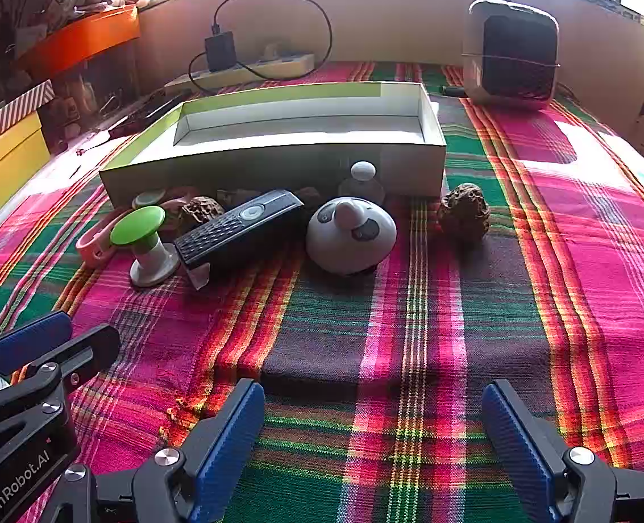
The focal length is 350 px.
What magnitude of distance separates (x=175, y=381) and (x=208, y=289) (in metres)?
0.051

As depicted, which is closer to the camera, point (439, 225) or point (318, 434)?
point (318, 434)

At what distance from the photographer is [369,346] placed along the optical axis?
0.437ft

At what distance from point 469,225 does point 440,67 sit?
0.495 meters

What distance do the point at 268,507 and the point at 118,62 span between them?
2.525 ft

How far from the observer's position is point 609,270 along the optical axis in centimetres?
14.6

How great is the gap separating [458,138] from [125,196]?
0.271 metres

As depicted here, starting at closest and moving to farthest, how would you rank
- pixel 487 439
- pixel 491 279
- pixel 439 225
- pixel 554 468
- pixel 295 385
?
pixel 554 468, pixel 487 439, pixel 295 385, pixel 491 279, pixel 439 225

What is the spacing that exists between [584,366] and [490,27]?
352mm

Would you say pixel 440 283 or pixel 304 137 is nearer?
pixel 440 283

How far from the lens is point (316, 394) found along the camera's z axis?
4.72 inches

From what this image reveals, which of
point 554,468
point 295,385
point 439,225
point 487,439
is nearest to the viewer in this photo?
point 554,468

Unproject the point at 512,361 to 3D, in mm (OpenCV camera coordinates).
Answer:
(73, 38, 116)

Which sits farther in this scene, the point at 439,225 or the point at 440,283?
the point at 439,225

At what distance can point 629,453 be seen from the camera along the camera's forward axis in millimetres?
75

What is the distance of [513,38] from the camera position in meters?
0.282

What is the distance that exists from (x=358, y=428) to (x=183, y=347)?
8.3 cm

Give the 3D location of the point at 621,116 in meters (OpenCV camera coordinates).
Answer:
(0.590, -0.325, 0.472)

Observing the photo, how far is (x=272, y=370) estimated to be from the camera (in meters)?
0.127

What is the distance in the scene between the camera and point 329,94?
305mm

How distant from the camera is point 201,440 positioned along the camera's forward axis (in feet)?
0.258

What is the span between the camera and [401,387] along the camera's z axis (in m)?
0.117

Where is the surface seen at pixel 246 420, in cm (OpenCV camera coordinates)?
(-2.4, 4.8, 9.8)
